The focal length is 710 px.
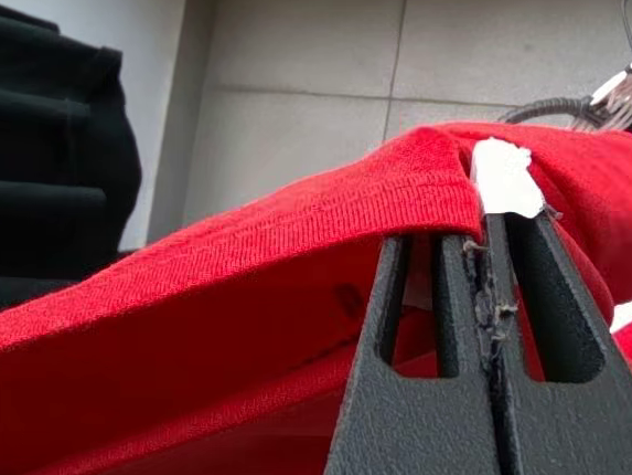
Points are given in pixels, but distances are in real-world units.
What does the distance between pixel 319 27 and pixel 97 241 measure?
71.3cm

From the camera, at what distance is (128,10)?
1.406 meters

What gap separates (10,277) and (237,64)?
87.9 cm

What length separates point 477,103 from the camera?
975 millimetres

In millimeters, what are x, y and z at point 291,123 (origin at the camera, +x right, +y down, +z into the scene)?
(-40, -208, 1300)

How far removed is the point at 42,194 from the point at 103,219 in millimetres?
67

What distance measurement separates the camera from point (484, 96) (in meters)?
0.966

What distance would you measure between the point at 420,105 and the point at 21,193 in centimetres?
60.7

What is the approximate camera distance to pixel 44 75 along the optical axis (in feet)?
2.383

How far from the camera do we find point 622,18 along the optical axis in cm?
79.7

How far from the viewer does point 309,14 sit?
1.306 meters

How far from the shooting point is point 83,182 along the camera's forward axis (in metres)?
0.711

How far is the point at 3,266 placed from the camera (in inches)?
26.83

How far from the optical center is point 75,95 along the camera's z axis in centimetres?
73.2

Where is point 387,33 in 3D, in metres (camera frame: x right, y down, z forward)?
(0.119, -0.333, 1.142)

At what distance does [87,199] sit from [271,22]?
0.816 metres

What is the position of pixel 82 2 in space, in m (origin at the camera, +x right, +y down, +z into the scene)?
(-0.430, -0.438, 1.359)
